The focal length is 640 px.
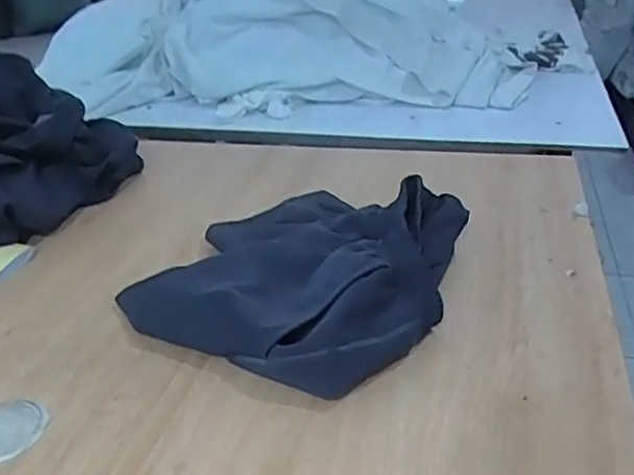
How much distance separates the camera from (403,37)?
1202mm

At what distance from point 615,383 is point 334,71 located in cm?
79.5

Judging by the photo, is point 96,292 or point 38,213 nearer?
point 96,292

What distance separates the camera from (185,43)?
3.933 feet

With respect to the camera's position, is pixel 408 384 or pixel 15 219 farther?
pixel 15 219

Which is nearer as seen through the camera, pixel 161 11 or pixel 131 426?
pixel 131 426

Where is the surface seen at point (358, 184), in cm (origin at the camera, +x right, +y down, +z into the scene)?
(6.5, -8.4, 100.2)

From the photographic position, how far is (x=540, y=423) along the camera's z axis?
492 mm

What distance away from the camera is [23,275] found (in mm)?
723

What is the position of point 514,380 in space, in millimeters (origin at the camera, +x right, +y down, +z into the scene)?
(165, 119, 529)

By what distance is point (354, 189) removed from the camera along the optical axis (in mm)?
1010

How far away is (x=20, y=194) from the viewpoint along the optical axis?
75.8 centimetres

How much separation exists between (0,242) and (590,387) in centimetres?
64.4

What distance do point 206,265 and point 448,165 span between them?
45.5 centimetres

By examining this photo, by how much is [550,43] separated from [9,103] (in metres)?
1.031

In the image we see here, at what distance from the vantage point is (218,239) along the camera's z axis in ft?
2.393

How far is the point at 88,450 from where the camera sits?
0.506 metres

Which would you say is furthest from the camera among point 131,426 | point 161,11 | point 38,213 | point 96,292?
point 161,11

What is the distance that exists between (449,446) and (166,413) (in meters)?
0.230

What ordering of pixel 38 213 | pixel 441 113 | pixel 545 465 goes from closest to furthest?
pixel 545 465 → pixel 38 213 → pixel 441 113

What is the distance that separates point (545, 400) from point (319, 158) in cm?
56.4

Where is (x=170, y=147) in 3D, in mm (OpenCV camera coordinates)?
(-223, -138, 978)

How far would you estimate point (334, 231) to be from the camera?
0.693m
